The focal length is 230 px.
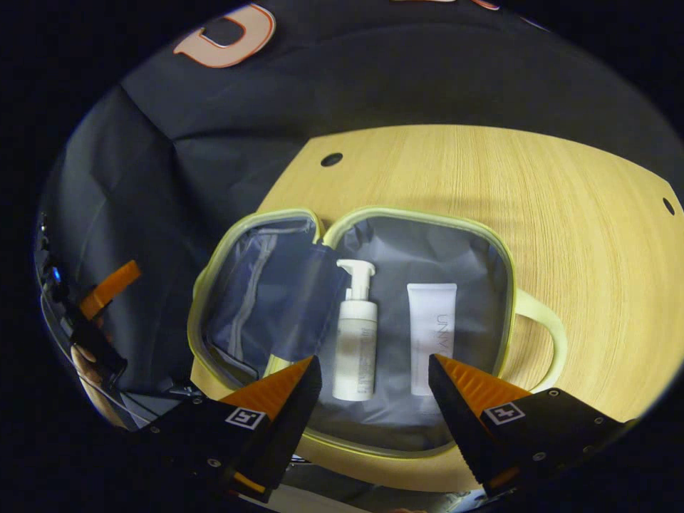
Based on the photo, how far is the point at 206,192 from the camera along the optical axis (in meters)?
0.741

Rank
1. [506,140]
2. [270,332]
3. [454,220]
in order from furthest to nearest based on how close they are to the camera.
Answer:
[506,140], [270,332], [454,220]

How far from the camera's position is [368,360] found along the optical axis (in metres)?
0.215

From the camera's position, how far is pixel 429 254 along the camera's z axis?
10.43 inches

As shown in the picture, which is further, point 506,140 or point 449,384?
point 506,140

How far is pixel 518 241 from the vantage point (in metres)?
0.240

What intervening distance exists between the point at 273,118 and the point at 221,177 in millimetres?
351

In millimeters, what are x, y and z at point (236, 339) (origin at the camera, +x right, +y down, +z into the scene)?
(-158, 134, 289)

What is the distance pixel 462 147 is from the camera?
0.356 meters

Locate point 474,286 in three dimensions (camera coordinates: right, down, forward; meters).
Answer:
(0.144, 0.037, 0.218)

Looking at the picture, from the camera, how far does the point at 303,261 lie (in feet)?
0.896

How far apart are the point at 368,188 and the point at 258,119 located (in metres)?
0.396

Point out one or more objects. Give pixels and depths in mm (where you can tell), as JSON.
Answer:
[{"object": "white pump bottle", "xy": [356, 341], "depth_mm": 224}, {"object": "wooden table", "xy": [587, 213]}, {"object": "lid", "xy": [266, 293], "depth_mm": 315}, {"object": "white tube", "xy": [429, 335], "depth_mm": 213}]

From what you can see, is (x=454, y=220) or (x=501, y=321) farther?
(x=454, y=220)

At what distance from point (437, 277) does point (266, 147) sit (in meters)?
0.629

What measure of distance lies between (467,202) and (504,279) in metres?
0.174

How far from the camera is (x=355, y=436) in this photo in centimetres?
16.8

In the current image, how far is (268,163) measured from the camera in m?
0.661
